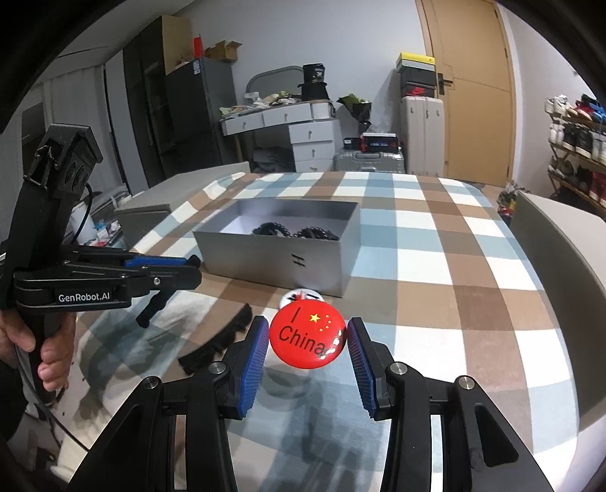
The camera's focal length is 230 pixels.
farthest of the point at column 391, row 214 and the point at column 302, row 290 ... point at column 391, row 214
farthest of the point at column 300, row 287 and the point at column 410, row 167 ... point at column 410, row 167
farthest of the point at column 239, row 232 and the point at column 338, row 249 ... point at column 239, row 232
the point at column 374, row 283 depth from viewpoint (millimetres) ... 240
